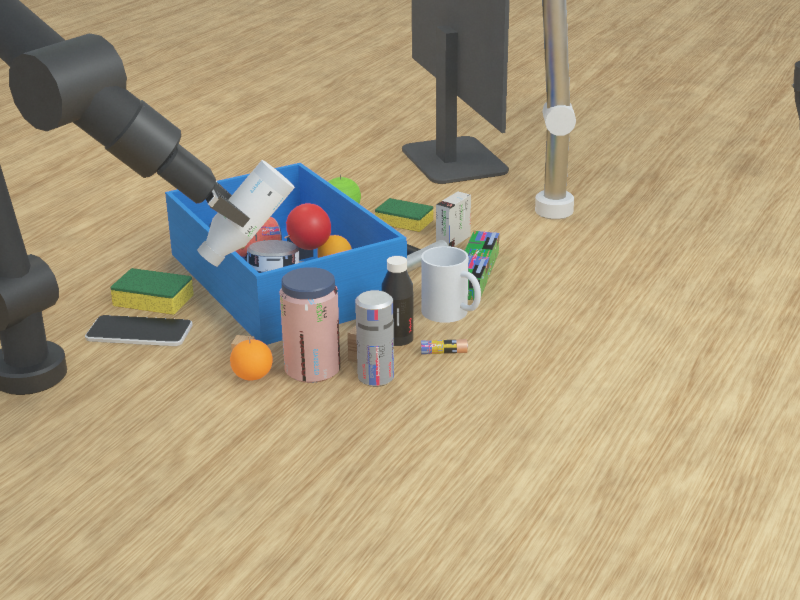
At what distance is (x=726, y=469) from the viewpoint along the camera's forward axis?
1.589m

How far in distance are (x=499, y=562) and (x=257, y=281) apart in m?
0.616

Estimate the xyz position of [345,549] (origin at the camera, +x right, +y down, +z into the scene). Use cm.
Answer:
(-6.5, 29.6, 145.7)

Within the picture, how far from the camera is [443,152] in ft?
8.262

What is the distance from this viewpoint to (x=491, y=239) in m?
2.123

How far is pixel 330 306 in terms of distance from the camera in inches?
68.52

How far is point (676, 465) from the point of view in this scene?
5.243 ft

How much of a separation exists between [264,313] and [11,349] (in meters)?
0.370

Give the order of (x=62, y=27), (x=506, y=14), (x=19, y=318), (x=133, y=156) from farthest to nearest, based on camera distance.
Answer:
(x=62, y=27)
(x=506, y=14)
(x=19, y=318)
(x=133, y=156)

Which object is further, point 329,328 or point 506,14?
point 506,14

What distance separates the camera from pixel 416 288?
2049mm

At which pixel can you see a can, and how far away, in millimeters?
(375, 338), 1735 millimeters

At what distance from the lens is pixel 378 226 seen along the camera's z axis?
200.2cm

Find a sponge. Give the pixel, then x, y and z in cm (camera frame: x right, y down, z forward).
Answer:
(152, 291), at (-39.8, -1.4, 197.3)

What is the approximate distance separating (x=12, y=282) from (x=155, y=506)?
404mm

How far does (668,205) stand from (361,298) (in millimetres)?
849

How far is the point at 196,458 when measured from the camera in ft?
5.331

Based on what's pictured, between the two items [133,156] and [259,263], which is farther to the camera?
[259,263]

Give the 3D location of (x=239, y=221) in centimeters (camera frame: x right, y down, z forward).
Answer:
(-17.9, -8.8, 137.1)
